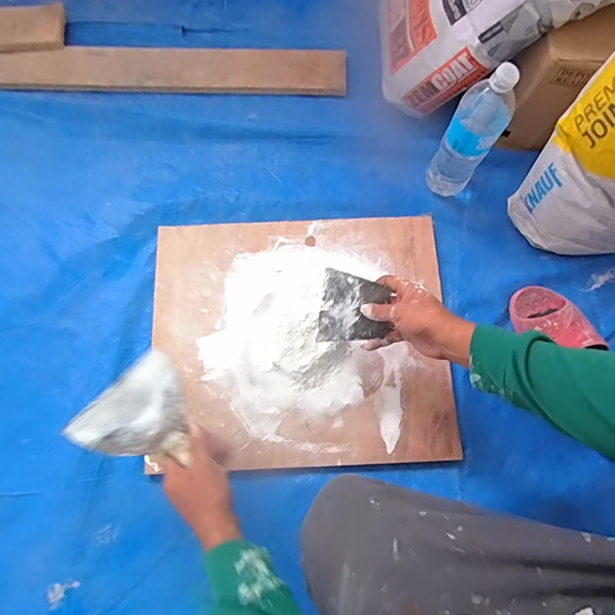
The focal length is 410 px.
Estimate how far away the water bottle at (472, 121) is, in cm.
66.1
